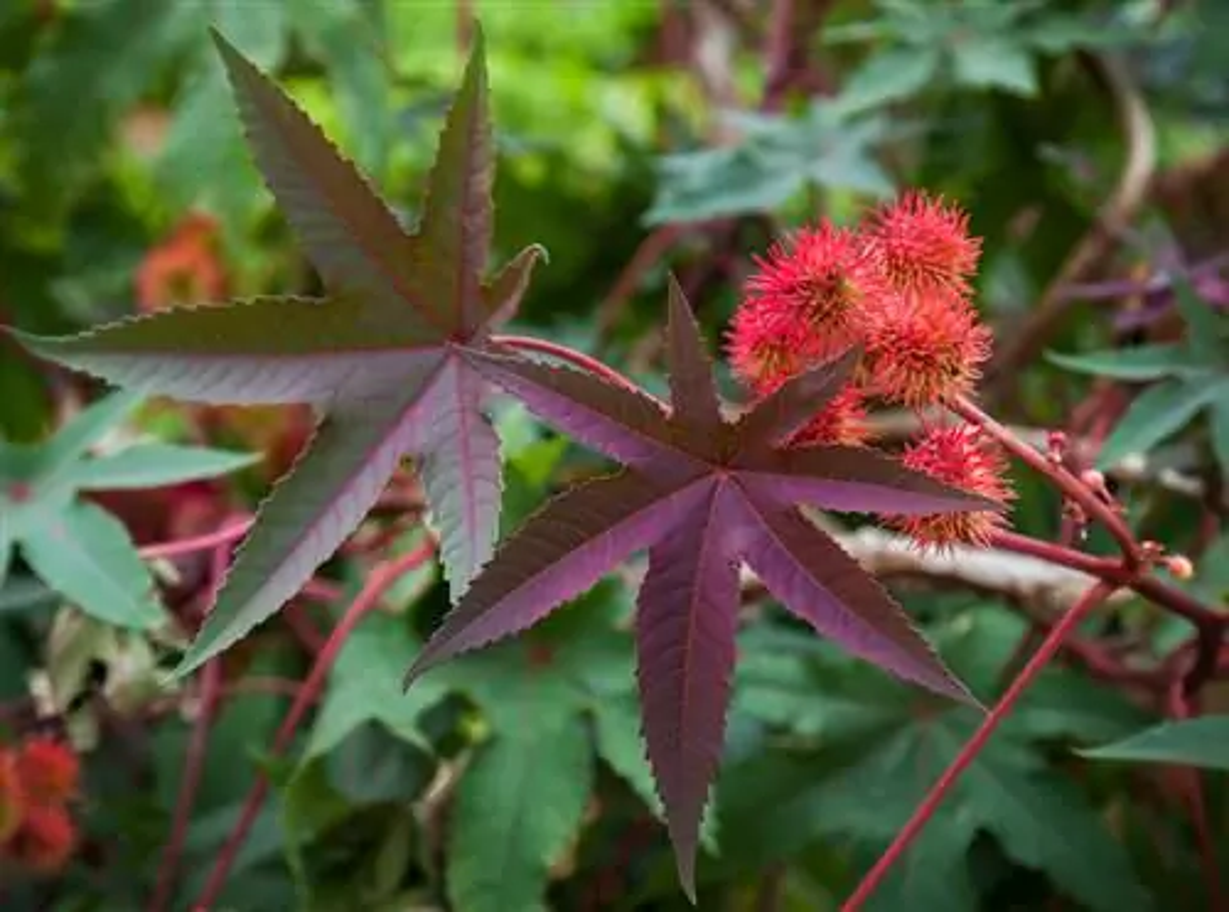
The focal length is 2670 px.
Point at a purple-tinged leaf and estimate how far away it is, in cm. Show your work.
Pixel: (699, 544)
Opposite edges: (551, 505), (969, 696)
Span in the image = sqrt((969 - 551)^2 + (696 - 505)^2) = 460 px
Physical span ≈ 8.2 cm
Distance = focal length * physical span / span in the image = 2670 * 8.2 / 460 = 47.6 cm
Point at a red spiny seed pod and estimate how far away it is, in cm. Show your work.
Pixel: (804, 303)
Opposite edges: (741, 374), (859, 242)
Span in the image = sqrt((859 - 741)^2 + (374 - 242)^2) = 177 px
Physical span ≈ 3.3 cm
Distance = focal length * physical span / span in the image = 2670 * 3.3 / 177 = 49.8 cm
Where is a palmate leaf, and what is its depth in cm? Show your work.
Pixel: (345, 350)
Opposite edges: (197, 664), (478, 40)
Span in the image = sqrt((478 - 197)^2 + (664 - 40)^2) = 684 px
Physical span ≈ 12.9 cm
Distance = focal length * physical span / span in the image = 2670 * 12.9 / 684 = 50.4 cm
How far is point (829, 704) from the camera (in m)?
0.664
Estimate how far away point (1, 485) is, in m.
0.652
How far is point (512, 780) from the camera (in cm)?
61.1
